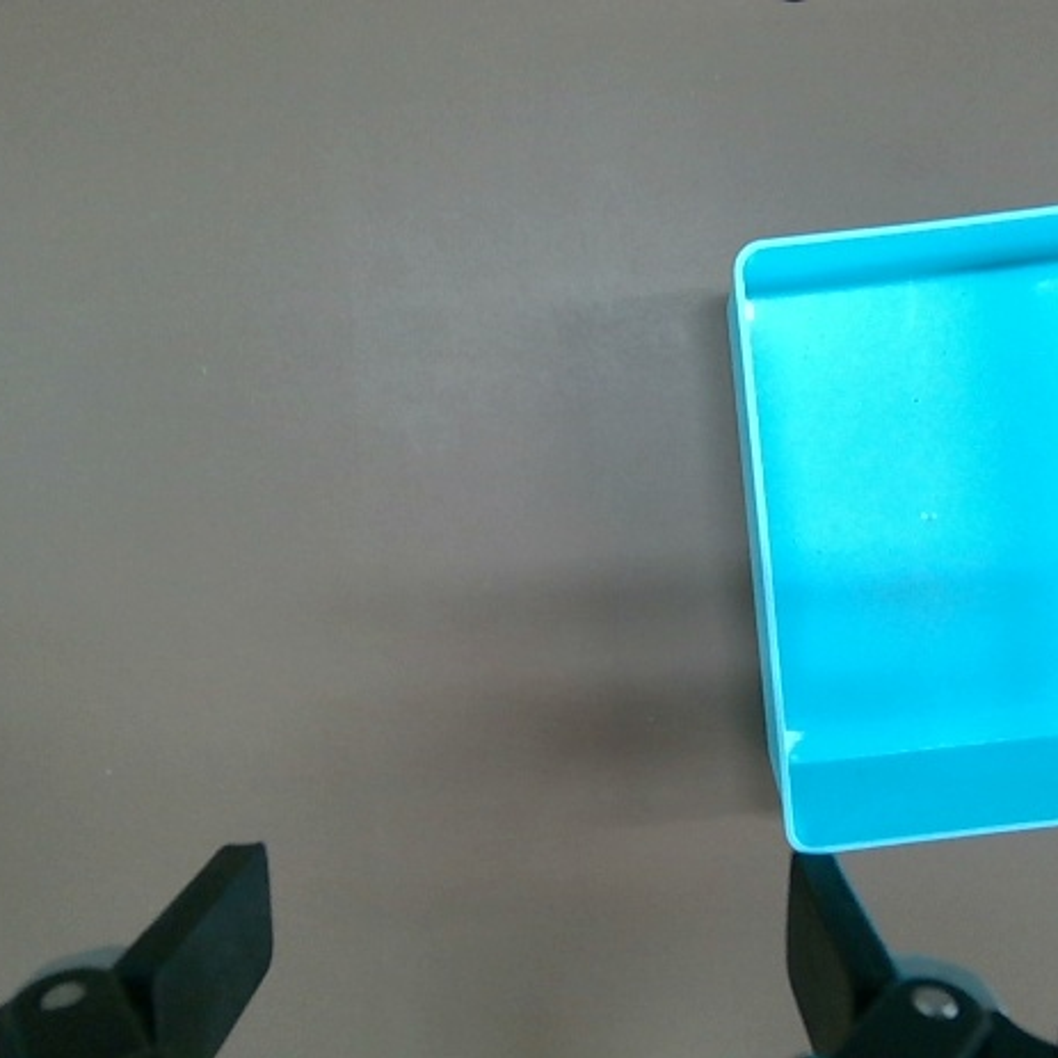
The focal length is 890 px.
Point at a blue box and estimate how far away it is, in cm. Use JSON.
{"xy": [983, 401], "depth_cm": 53.5}
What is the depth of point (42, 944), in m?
0.589
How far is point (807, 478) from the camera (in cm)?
54.3
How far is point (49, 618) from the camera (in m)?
0.559
